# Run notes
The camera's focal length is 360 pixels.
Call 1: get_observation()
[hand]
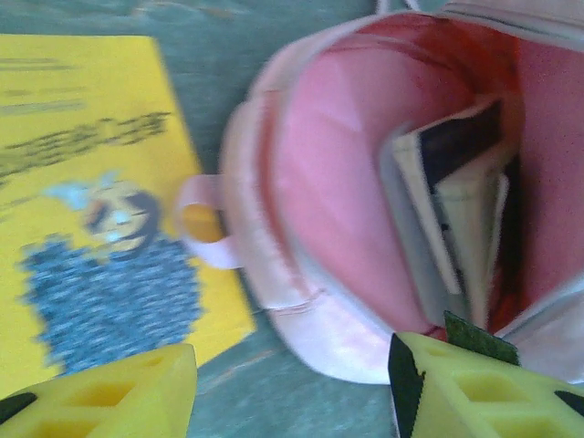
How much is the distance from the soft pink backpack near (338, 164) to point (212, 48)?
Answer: approximately 13.4 cm
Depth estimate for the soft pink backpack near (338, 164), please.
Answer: approximately 29.9 cm
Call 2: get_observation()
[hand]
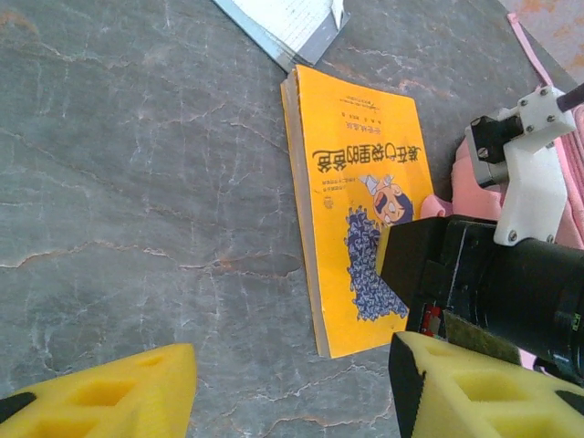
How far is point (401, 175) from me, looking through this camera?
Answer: approximately 30.8 cm
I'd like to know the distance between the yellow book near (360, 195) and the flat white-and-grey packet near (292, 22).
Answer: approximately 14.8 cm
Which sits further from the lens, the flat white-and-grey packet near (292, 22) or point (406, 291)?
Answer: the flat white-and-grey packet near (292, 22)
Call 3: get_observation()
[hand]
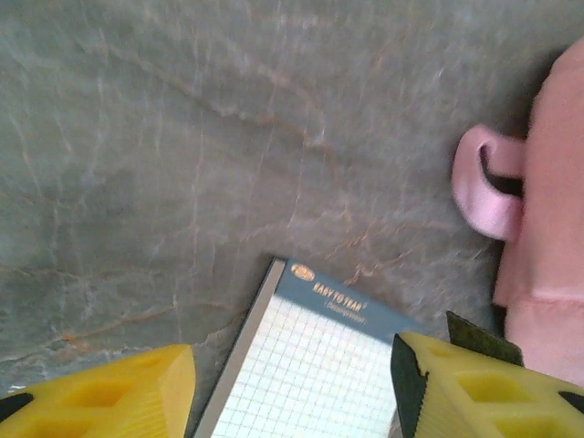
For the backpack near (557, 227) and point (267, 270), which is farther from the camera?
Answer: the backpack near (557, 227)
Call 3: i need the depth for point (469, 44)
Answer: approximately 21.0 cm
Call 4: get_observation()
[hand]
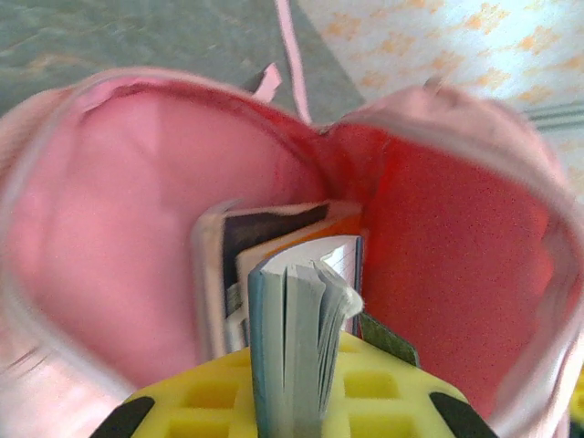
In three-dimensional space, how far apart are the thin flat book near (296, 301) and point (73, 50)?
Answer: approximately 26.9 cm
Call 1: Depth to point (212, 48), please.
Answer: approximately 27.3 cm
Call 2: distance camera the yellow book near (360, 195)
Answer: approximately 27.9 cm
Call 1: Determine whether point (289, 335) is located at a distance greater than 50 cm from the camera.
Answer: nope
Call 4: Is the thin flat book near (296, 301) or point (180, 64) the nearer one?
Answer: the thin flat book near (296, 301)
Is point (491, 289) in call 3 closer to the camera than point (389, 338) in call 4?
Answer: nope
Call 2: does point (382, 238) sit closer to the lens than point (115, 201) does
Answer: nope
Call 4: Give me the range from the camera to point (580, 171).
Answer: approximately 63.5 cm
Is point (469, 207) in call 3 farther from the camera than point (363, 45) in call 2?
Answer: nope
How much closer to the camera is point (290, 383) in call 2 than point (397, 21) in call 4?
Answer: 28.5 cm
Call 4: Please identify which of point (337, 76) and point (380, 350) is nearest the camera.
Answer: point (380, 350)
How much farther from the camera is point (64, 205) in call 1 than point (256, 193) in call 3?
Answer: 4.1 cm
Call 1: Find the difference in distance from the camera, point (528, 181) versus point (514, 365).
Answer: approximately 24.4 cm
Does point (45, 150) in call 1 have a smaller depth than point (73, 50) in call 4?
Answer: yep
